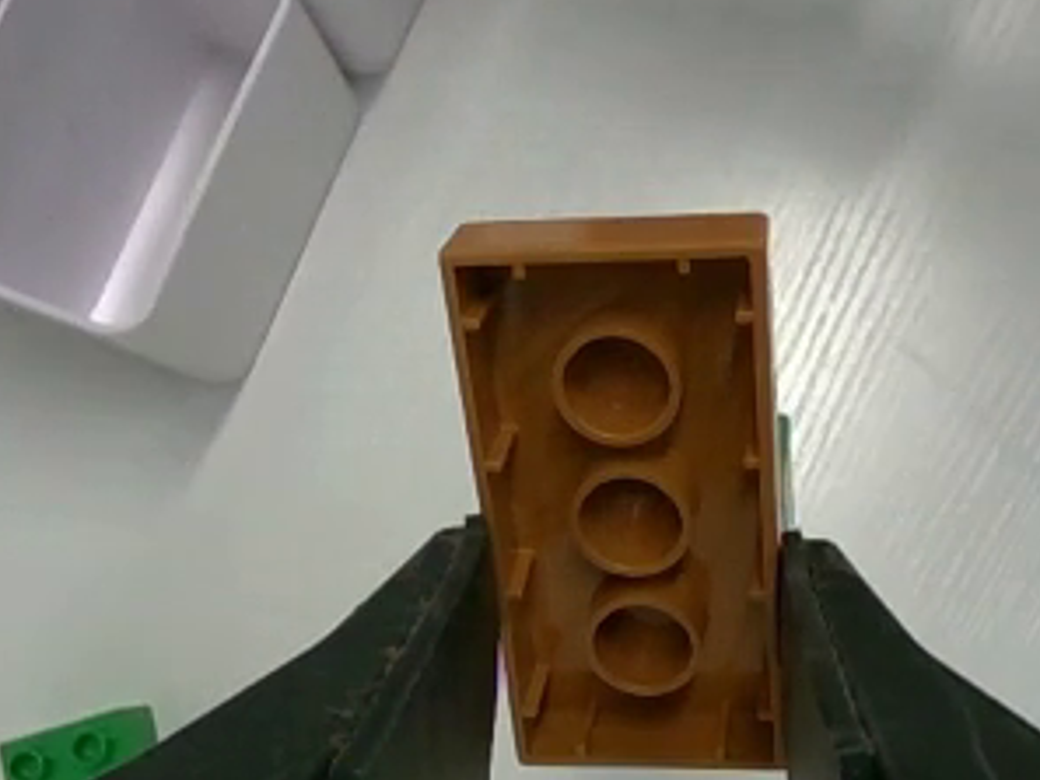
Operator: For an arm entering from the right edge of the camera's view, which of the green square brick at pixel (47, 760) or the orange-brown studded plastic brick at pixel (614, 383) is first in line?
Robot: the orange-brown studded plastic brick
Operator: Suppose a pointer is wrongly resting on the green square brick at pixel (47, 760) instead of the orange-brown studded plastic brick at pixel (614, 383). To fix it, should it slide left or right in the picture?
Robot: right
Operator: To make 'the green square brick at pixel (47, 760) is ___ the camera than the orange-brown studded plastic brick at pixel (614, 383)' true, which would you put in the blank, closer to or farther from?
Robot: farther from
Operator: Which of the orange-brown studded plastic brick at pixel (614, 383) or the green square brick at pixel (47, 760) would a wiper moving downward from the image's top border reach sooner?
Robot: the orange-brown studded plastic brick
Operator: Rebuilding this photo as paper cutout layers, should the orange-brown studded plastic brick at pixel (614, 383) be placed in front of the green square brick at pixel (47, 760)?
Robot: yes
